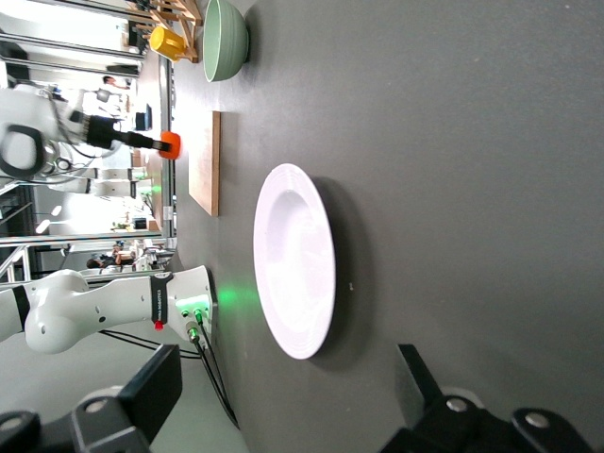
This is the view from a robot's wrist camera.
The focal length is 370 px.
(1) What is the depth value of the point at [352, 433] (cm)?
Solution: about 37.0cm
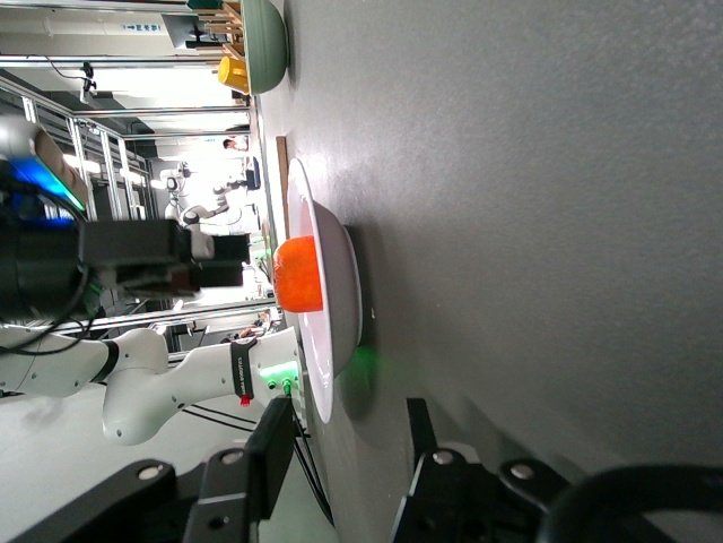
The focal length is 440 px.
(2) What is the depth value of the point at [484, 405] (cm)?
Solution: about 15.8cm
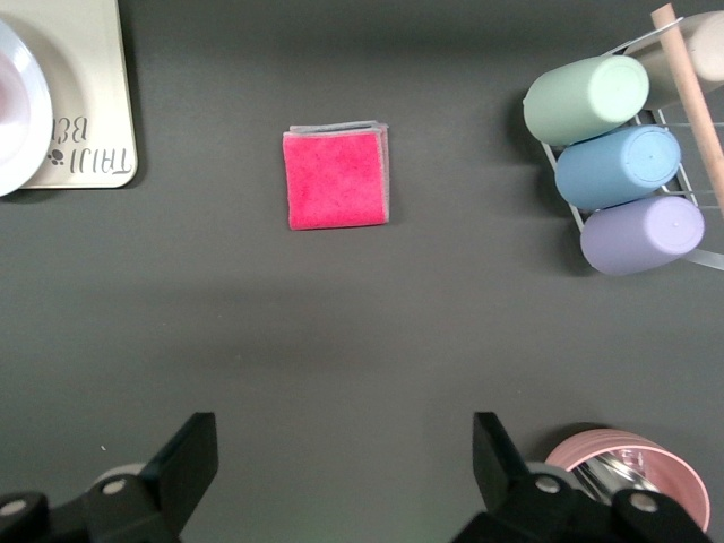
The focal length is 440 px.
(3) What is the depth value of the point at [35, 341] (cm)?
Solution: about 60.5cm
